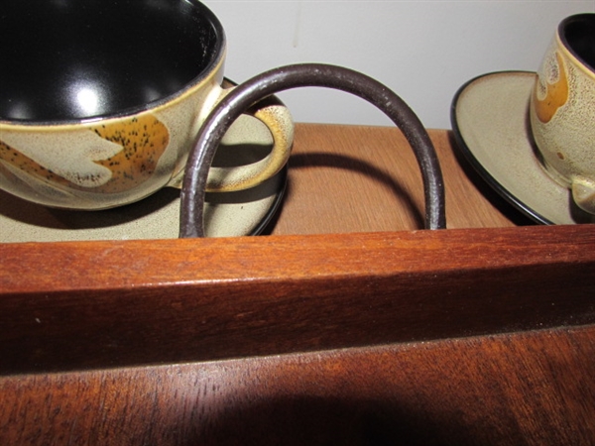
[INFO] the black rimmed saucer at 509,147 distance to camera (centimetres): 39.1
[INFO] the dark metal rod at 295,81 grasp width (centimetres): 8.4
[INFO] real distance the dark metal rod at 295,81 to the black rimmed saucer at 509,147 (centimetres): 15.0
